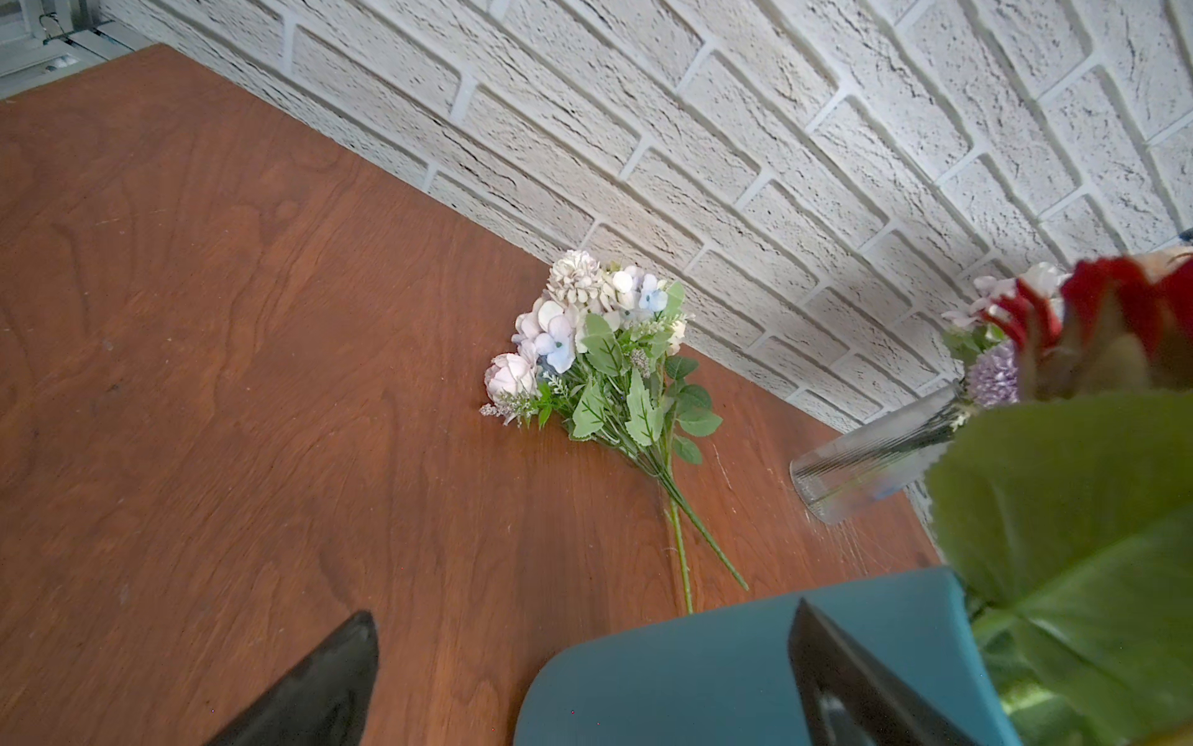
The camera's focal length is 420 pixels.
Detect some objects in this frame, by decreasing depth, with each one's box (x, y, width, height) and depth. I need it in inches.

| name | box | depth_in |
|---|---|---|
| clear glass vase | [790, 384, 172, 140] | 19.2 |
| purple flower | [639, 274, 29, 39] | 14.7 |
| artificial flower bouquet | [481, 251, 267, 362] | 13.2 |
| purple flower | [534, 314, 41, 61] | 13.0 |
| purple flower | [966, 341, 53, 68] | 12.8 |

